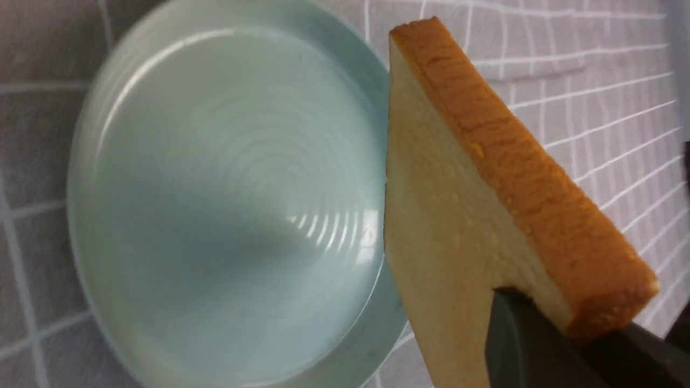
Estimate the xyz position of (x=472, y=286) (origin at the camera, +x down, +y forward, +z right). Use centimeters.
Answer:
(2.4, 13.2, 3.4)

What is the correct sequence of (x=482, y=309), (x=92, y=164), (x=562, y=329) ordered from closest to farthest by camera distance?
(x=562, y=329)
(x=482, y=309)
(x=92, y=164)

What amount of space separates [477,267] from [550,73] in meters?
0.44

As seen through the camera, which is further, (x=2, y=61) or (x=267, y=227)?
(x=267, y=227)

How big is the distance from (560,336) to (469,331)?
4.5 cm

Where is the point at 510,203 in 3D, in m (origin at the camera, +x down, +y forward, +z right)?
(0.001, 0.106, 0.035)

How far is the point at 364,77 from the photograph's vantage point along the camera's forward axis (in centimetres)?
25.8

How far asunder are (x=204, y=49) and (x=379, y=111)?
102mm

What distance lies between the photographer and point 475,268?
0.13m

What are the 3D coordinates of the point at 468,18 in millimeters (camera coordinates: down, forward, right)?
(-144, 387, 95)

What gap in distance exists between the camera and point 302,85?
0.794 ft

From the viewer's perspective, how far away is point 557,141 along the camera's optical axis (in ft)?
1.64

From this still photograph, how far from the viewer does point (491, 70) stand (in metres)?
0.41

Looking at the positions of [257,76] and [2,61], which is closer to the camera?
[2,61]

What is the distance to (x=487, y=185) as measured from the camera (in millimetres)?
113

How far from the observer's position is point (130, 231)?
0.17 meters

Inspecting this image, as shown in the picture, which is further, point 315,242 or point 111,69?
point 315,242

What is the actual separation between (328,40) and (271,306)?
13.1 cm

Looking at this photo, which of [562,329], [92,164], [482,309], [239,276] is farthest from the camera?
[239,276]

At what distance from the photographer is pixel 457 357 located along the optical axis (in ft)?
0.50

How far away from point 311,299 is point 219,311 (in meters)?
0.05

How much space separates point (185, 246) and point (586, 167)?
0.49 metres

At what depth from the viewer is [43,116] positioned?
151 millimetres
